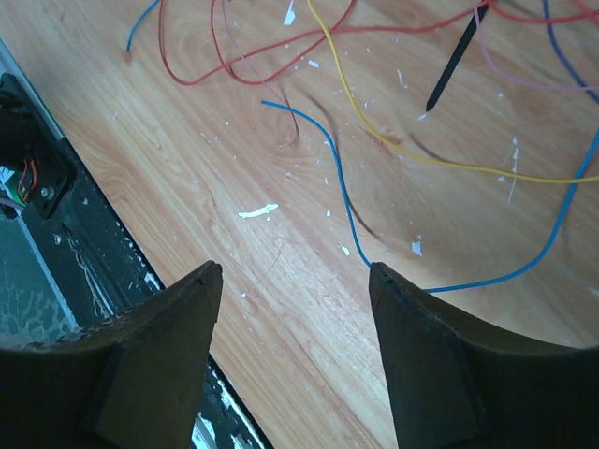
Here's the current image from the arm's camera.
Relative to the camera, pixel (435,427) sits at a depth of 3.3 inches.
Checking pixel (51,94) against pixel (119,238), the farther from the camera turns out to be pixel (51,94).
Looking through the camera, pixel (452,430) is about 3.0 inches away.
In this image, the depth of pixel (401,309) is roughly 4.3 inches.
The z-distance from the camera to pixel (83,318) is 14.3 inches.
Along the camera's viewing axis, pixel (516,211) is 7.2 inches out.
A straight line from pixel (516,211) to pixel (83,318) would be 15.2 inches long.
